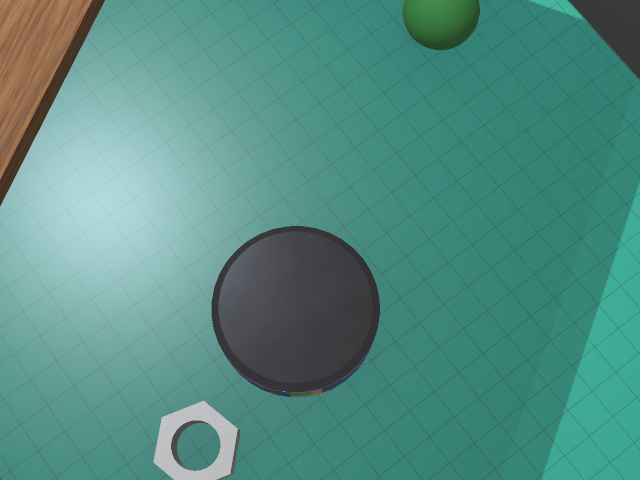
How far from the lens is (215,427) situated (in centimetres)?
46.9

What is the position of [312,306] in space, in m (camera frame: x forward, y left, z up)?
(0.470, 0.004, -0.033)

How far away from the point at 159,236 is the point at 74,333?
0.07 meters

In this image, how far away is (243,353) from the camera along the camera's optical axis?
464 mm

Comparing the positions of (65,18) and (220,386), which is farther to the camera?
(65,18)

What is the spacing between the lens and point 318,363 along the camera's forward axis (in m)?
0.46

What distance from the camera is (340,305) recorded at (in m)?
0.47

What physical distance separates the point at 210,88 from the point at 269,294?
0.14 meters

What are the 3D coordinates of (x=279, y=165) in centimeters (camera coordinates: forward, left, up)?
(52.6, 2.3, 4.2)

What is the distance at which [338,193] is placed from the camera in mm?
522

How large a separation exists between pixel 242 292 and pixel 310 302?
0.03 metres

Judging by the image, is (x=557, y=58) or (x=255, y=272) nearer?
(x=255, y=272)

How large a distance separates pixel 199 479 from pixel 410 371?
122 millimetres

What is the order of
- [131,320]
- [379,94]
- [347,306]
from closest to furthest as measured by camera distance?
[347,306] < [131,320] < [379,94]

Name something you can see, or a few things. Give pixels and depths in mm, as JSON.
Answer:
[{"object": "nut", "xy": [176, 428], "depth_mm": 469}]

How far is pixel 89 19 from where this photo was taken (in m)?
0.54

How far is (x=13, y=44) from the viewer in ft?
1.73

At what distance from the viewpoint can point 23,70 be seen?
0.52 metres
